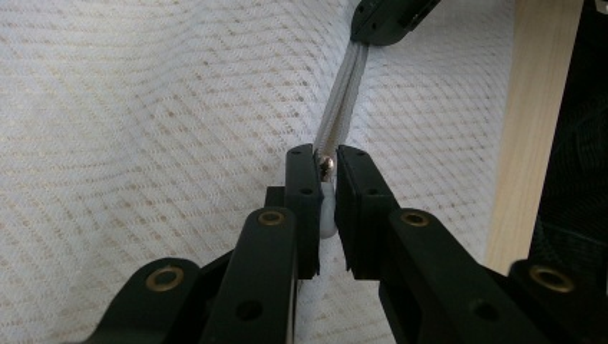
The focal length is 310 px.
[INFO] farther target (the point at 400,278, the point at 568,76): the point at 568,76
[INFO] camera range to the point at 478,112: 16.6 centimeters
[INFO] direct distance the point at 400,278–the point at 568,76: 25.5 centimeters
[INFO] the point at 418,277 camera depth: 5.8 centimeters
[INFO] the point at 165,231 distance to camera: 12.0 centimeters
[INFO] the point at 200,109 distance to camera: 13.2 centimeters
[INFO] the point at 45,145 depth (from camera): 11.7 centimeters
